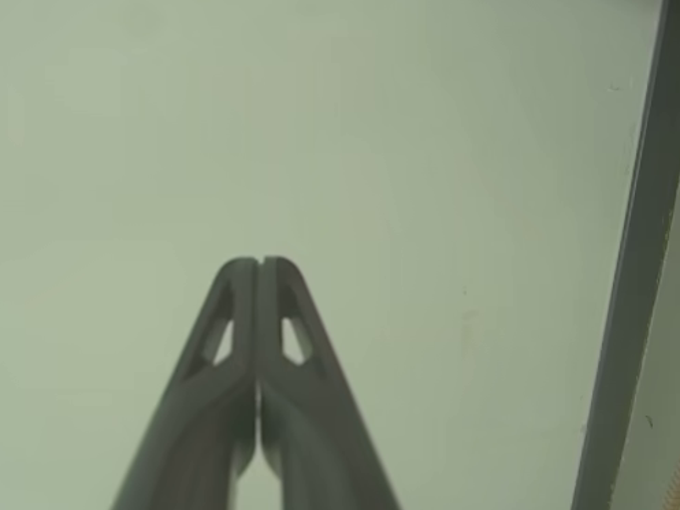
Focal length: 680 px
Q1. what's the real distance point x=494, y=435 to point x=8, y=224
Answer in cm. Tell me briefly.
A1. Point x=494, y=435 and point x=8, y=224 sit about 57.0 cm from each other.

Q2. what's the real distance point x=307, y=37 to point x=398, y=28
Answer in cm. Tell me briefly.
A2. Point x=307, y=37 and point x=398, y=28 sit about 7.9 cm from each other.

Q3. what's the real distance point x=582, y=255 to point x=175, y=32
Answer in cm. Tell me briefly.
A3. Point x=582, y=255 and point x=175, y=32 sit about 45.6 cm from each other.

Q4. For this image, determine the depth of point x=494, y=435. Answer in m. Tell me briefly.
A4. From the lens, point x=494, y=435 is about 0.796 m away.

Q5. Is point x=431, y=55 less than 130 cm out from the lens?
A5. yes

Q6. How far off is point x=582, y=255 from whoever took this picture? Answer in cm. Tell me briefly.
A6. Point x=582, y=255 is at a depth of 71.3 cm.

